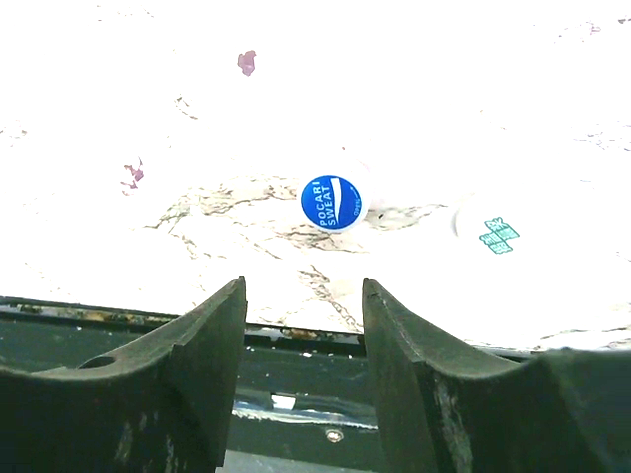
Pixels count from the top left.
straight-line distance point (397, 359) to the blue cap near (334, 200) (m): 0.086
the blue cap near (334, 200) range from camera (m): 0.155
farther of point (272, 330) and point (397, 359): point (272, 330)
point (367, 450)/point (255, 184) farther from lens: point (367, 450)
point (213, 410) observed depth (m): 0.102
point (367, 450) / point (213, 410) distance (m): 0.211
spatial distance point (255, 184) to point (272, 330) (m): 0.098
